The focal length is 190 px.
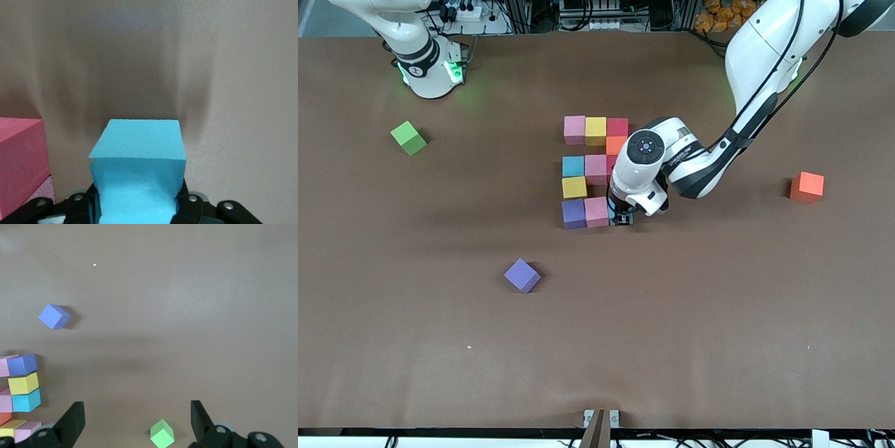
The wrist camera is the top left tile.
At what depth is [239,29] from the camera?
14.6cm

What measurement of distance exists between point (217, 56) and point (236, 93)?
0.035 m

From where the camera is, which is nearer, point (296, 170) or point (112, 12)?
point (112, 12)

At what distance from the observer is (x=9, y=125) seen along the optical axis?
16.3 cm

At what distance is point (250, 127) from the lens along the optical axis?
16.6 cm

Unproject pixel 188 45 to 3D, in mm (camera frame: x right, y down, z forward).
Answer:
(31, -52, 153)

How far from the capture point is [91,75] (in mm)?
165

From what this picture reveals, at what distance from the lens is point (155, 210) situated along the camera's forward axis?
4.91 inches

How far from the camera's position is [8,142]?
0.462ft

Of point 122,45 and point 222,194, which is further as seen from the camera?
point 222,194

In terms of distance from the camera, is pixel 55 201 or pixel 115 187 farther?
pixel 55 201

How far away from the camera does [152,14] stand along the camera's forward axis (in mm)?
149

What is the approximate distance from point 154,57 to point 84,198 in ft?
0.370

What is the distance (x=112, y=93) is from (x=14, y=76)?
8.7 centimetres

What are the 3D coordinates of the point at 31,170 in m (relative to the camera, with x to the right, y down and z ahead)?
(-0.101, 0.050, 0.166)

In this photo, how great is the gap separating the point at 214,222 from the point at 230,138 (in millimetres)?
86

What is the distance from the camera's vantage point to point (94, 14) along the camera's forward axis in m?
0.152

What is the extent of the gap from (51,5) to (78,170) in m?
0.146

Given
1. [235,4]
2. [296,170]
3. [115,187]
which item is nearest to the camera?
[115,187]

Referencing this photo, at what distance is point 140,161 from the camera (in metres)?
0.113

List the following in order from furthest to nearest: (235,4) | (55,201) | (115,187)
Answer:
(55,201) > (235,4) > (115,187)

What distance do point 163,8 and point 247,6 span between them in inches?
2.47

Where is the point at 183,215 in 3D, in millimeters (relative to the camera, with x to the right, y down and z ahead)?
(16, 50, 92)
